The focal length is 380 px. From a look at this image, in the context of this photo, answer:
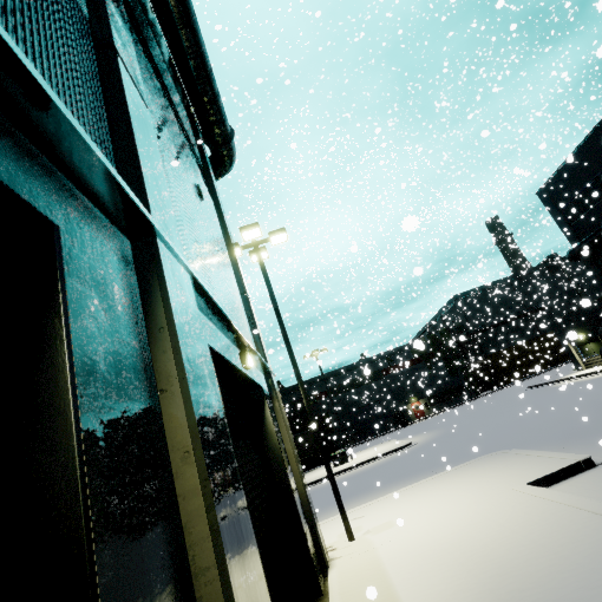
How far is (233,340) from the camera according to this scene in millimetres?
6939

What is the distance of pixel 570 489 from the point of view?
8964mm

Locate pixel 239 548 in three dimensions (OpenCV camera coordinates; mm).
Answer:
(-446, 1798, 2898)

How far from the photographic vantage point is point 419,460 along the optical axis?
21.3 meters

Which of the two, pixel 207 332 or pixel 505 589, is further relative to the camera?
pixel 505 589

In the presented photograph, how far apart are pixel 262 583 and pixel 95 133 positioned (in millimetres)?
4020

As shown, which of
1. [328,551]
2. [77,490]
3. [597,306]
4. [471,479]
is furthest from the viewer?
[597,306]

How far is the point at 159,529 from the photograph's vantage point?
2283 millimetres

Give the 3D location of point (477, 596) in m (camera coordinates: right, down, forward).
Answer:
(2.60, 4.32, 5.69)

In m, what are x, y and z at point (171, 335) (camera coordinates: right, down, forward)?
(-1.00, 0.26, 3.02)

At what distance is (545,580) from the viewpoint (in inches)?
213

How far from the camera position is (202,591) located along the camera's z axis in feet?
8.10

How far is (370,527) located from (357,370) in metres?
48.7

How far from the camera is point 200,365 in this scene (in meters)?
3.45

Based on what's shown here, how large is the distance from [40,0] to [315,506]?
21.3m

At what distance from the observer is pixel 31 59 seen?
2.51m

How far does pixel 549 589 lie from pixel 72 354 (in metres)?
6.59

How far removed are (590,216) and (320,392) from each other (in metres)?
41.6

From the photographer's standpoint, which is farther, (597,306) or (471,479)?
(597,306)

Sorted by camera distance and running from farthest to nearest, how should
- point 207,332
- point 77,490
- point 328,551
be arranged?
1. point 328,551
2. point 207,332
3. point 77,490

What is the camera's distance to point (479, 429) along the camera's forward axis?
2448 centimetres

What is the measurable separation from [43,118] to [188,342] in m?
1.87
